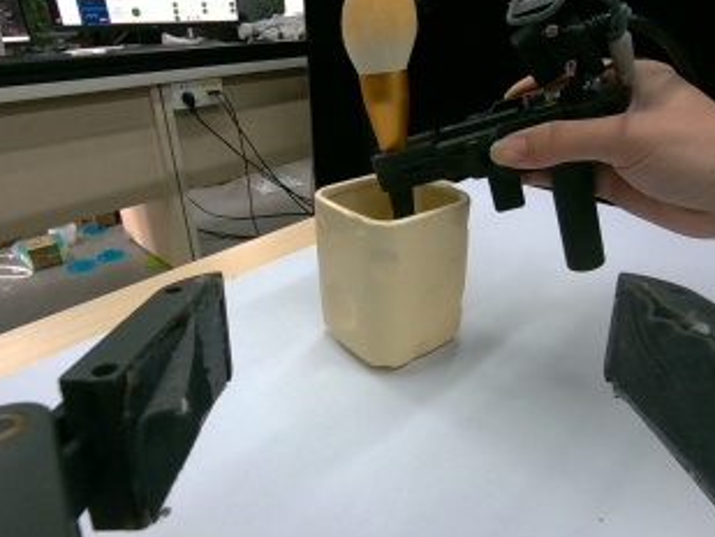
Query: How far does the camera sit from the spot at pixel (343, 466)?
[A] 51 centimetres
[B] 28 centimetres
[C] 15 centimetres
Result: B
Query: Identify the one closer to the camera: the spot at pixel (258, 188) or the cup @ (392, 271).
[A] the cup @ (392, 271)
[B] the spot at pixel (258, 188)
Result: A
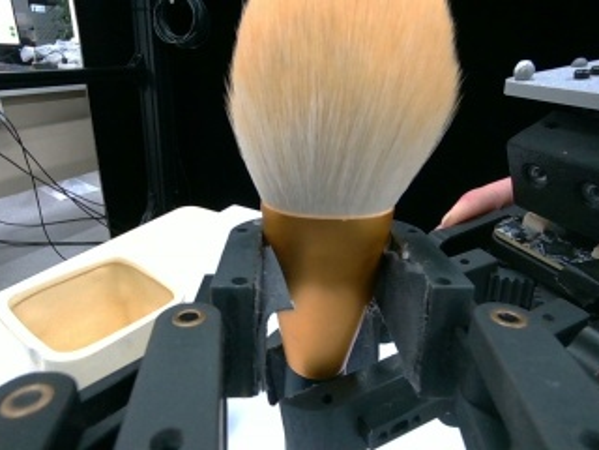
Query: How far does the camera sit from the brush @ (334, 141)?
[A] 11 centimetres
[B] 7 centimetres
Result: B
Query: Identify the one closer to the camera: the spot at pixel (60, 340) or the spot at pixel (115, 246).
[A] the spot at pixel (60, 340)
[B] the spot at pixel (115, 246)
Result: A
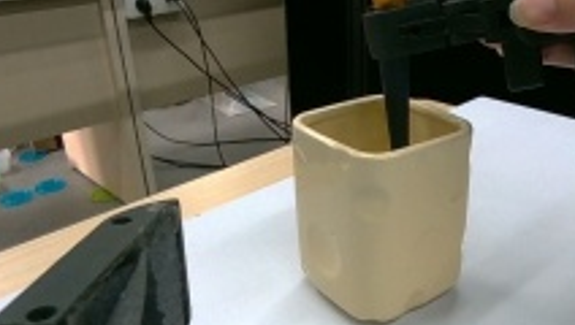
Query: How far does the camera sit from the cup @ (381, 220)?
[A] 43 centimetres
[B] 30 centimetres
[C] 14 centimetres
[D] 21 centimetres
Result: B
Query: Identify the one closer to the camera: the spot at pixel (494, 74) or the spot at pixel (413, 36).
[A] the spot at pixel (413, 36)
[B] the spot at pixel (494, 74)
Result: A
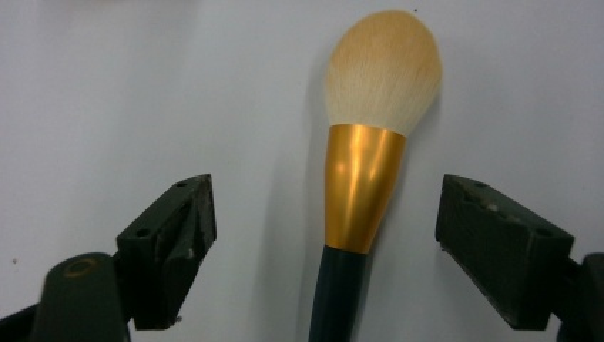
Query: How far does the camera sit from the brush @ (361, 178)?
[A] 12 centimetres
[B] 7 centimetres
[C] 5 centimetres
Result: A
